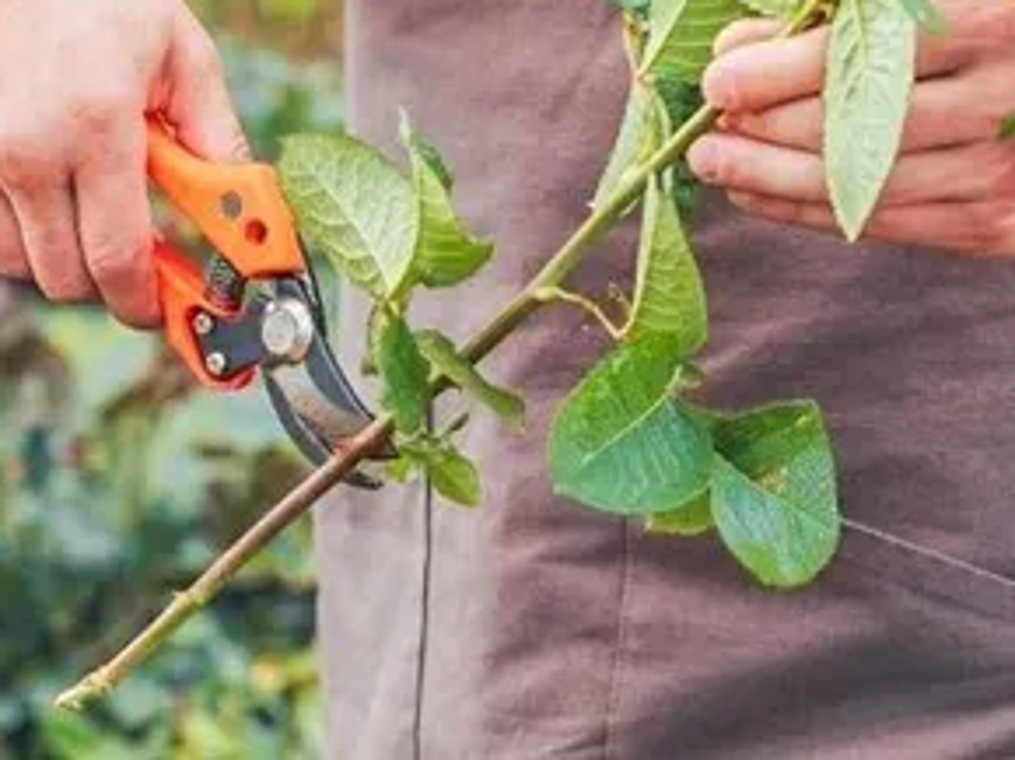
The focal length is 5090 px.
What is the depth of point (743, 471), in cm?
136.0
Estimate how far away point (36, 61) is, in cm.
138.6
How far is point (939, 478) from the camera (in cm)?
151.1
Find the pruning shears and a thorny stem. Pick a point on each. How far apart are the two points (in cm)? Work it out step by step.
Pruning shears: pixel (250, 299), depth ≈ 143.5 cm
Thorny stem: pixel (603, 222), depth ≈ 133.5 cm
Difference across the image ≈ 9.9 cm
Depth difference = 143.5 - 133.5 = 10.0 cm
Distance = √(difference across the image² + depth difference²) = √(9.9² + 10.0²) = 14.1 cm
